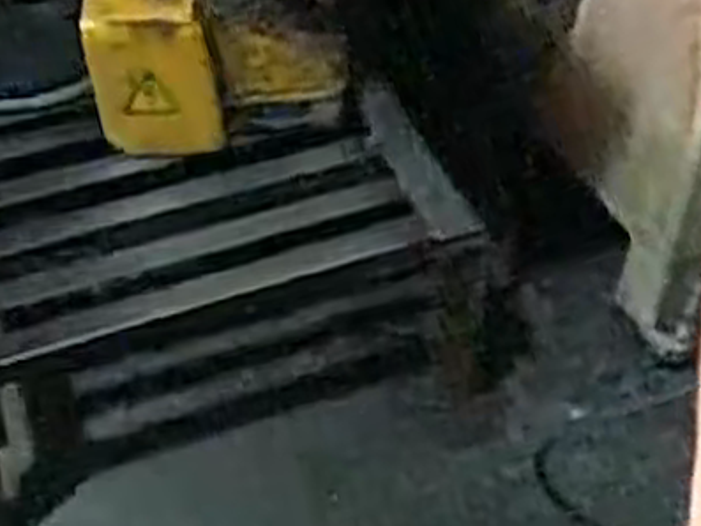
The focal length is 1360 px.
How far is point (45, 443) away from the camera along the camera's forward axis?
124.5 centimetres

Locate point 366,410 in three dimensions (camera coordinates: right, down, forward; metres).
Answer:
(0.014, 0.138, 1.290)

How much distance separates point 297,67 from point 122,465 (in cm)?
40.8

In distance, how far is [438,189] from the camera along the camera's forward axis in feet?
3.954

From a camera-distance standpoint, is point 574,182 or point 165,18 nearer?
point 165,18

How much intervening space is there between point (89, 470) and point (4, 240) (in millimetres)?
260

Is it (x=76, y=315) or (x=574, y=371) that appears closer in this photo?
(x=76, y=315)

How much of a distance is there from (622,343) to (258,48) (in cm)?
46.8

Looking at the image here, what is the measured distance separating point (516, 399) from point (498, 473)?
0.073 meters

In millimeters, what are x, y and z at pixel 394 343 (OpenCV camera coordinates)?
(43, 79, 1356)

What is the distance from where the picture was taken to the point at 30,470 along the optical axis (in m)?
1.230

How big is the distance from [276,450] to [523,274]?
0.961ft

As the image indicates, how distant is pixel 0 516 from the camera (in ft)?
3.820

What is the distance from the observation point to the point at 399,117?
123.7 cm

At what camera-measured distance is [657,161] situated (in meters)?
1.283

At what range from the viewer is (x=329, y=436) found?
1.280m

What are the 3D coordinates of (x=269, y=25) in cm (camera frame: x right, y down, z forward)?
(-6.9, -20.2, 114.1)

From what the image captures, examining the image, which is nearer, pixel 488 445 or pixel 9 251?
pixel 9 251

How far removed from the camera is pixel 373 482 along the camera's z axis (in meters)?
1.273

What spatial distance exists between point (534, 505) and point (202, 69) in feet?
1.696

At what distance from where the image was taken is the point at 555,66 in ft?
4.162
